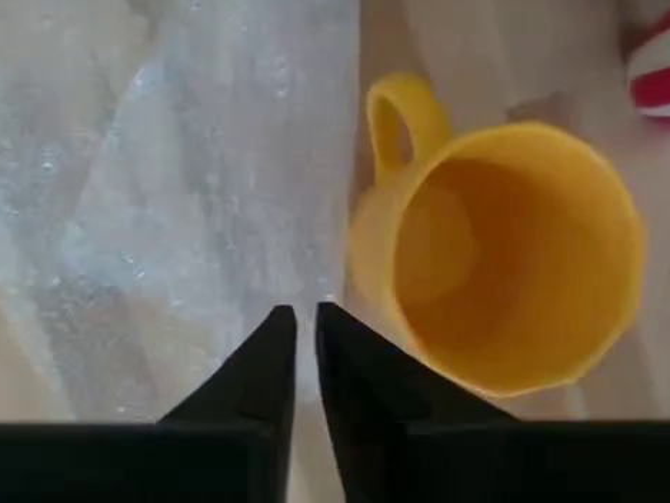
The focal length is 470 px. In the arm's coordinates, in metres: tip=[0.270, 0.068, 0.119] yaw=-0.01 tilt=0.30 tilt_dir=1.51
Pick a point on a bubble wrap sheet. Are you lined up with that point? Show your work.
Bubble wrap sheet: pixel (137, 110)
Going straight down, the gripper lands at: (283, 267)
Error right in the picture ≈ -0.077 m
Error up in the picture ≈ 0.082 m
Picture right, in the arm's axes = (cos(yaw), sin(yaw)) = (cos(-0.01), sin(-0.01)) = (1.000, -0.010)
Picture up, in the arm's axes = (-sin(yaw), cos(yaw)) = (0.010, 1.000)
Move = error right · picture right + error up · picture up = -0.077 · (1.000, -0.010) + 0.082 · (0.010, 1.000) = (-0.076, 0.083) m
New position = tip + move = (0.270, 0.068) + (-0.076, 0.083) = (0.194, 0.151) m
Distance to move = √((-0.076)² + 0.083²) = 0.113 m
Lined up (within 0.02 m)? 0.113 ≥ 0.02, so no
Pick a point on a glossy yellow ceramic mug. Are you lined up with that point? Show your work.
Glossy yellow ceramic mug: pixel (496, 233)
Going straight down, the gripper lands at: (283, 267)
Error right in the picture ≈ 0.104 m
Error up in the picture ≈ 0.020 m
Picture right, in the arm's axes = (cos(yaw), sin(yaw)) = (cos(-0.01), sin(-0.01)) = (1.000, -0.010)
Picture up, in the arm's axes = (-sin(yaw), cos(yaw)) = (0.010, 1.000)
Move = error right · picture right + error up · picture up = 0.104 · (1.000, -0.010) + 0.020 · (0.010, 1.000) = (0.104, 0.019) m
New position = tip + move = (0.270, 0.068) + (0.104, 0.019) = (0.374, 0.087) m
Distance to move = √(0.104² + 0.019²) = 0.106 m
Lined up (within 0.02 m)? 0.106 ≥ 0.02, so no
